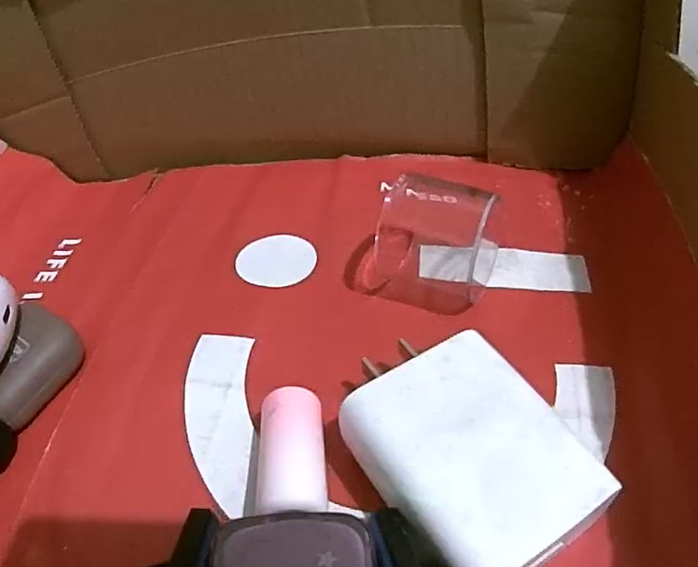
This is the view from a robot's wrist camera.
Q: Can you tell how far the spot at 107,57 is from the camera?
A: 23.0cm.
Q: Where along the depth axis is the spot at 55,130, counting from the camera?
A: 26.1cm.
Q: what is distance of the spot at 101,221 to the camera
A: 25.2cm.
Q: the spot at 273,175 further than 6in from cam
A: Yes.
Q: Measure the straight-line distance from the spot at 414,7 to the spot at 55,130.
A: 20.5cm.
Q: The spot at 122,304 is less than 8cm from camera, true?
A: No.
